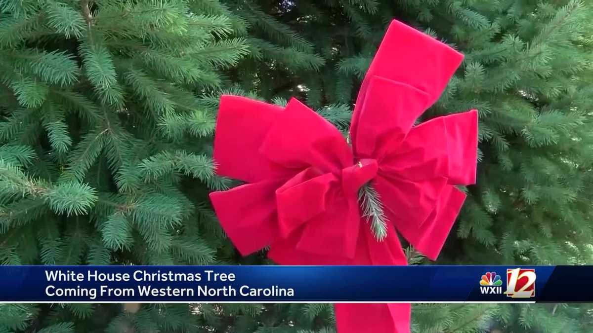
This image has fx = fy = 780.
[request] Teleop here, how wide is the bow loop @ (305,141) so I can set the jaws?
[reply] Around 5.1 centimetres, I'd say.
